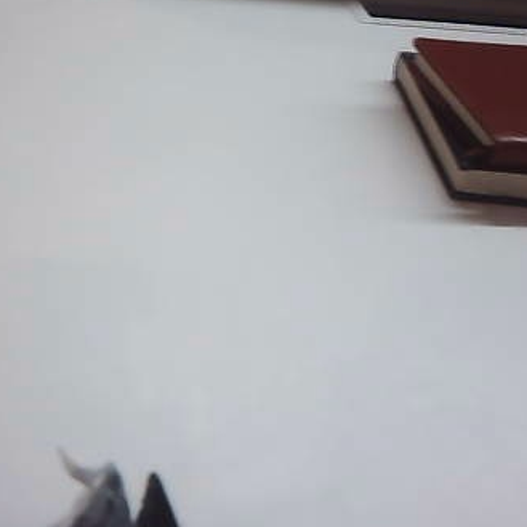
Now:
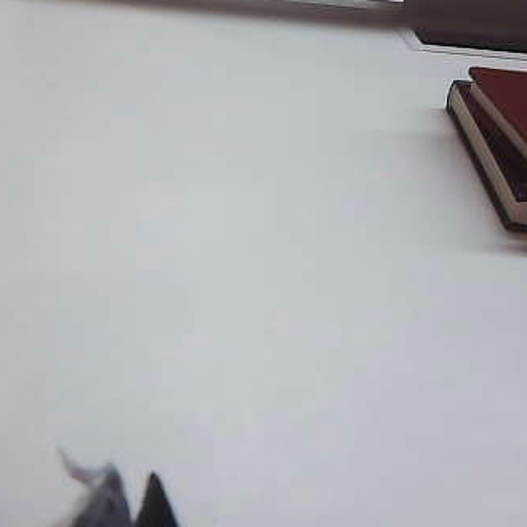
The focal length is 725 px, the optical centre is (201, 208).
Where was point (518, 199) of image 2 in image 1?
[462, 168]
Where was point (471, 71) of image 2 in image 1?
[417, 42]
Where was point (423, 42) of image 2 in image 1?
[371, 14]
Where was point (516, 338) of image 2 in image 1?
[460, 305]
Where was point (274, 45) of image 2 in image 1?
[223, 20]
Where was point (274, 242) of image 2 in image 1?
[223, 219]
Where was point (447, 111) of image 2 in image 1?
[394, 83]
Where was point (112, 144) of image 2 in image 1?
[58, 125]
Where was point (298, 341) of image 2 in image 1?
[247, 317]
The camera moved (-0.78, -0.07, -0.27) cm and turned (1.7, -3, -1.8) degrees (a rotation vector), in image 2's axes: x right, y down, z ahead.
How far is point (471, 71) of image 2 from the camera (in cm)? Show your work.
Match in image 1: (417, 42)
Lens distortion: small
Without the rotation = (417, 42) rotated by (-1.7, 3, 1.8) degrees = (462, 69)
Parallax in x = 462 − 471 = -9 px, too small to triangulate
Depth by eye ≈ 52.2 cm
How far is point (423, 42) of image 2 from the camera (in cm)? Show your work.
Match in image 1: (371, 14)
Lens distortion: small
Without the rotation = (371, 14) rotated by (-1.7, 3, 1.8) degrees = (416, 40)
Parallax in x = 416 − 423 = -7 px, too small to triangulate
Depth by eye ≈ 70.3 cm
